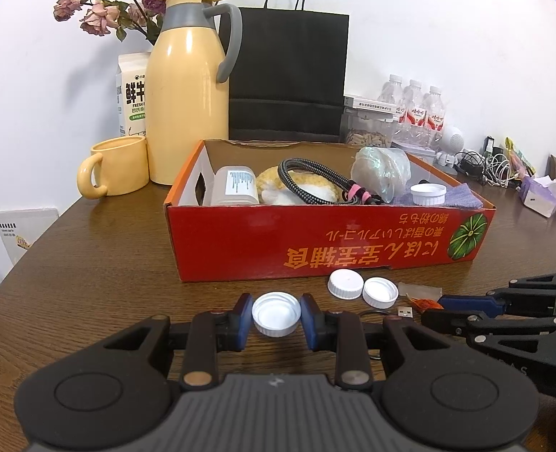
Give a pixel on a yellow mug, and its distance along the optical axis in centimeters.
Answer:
(113, 166), 33.8 centimeters

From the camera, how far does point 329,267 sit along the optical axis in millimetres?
223

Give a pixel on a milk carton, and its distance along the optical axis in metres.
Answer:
(132, 94), 0.386 metres

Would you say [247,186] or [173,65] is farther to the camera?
[173,65]

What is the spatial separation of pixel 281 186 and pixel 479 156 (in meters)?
0.673

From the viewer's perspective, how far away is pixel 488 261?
0.853 feet

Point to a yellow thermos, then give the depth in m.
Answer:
[186,94], 0.333 m

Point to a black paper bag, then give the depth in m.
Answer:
(289, 72), 0.459 m

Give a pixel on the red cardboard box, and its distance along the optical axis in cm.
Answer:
[315,242], 20.5 cm

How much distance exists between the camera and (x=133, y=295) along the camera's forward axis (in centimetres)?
19.2

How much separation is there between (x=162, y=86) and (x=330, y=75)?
1.029 feet

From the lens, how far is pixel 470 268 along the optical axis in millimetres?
246

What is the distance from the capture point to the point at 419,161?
0.365 m

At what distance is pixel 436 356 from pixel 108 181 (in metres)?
0.429

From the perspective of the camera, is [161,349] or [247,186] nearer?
[161,349]

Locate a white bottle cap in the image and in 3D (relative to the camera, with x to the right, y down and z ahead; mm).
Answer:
(276, 314), at (-1, 48, 140)

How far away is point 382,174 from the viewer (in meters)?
0.251

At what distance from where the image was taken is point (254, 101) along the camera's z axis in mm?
482

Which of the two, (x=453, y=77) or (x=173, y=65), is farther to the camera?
(x=453, y=77)

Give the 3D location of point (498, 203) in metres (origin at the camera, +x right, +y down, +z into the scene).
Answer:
(0.509, -0.057, 0.466)

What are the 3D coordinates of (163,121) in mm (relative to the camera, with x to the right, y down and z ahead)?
(-166, -154, 347)

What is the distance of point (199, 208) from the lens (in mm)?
176

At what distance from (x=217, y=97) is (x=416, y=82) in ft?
1.684
